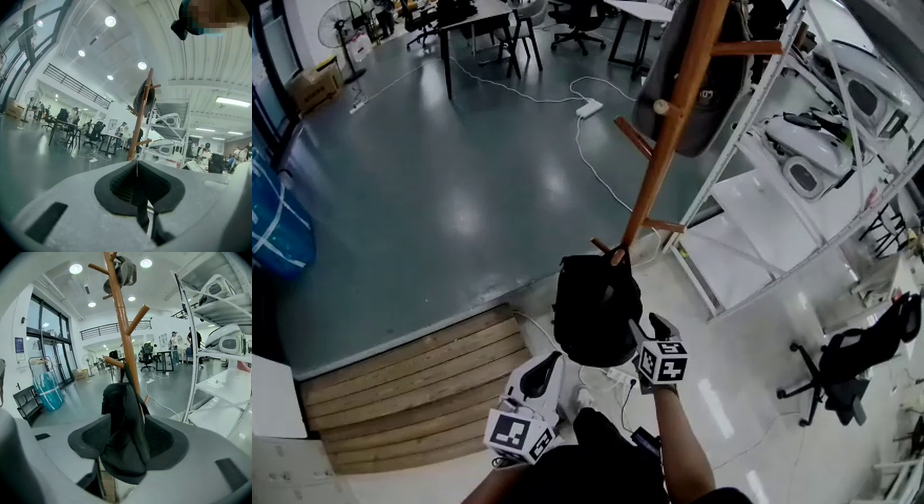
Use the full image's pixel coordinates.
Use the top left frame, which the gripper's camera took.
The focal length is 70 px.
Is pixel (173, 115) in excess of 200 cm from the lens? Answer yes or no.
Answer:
No
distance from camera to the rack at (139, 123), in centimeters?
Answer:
Approx. 42.7 cm
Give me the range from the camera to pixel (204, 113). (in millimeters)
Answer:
Approx. 2248 mm
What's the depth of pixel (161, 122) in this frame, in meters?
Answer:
Approx. 1.094 m
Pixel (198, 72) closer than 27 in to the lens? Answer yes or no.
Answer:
No
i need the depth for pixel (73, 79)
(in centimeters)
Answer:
Approx. 427.4 cm
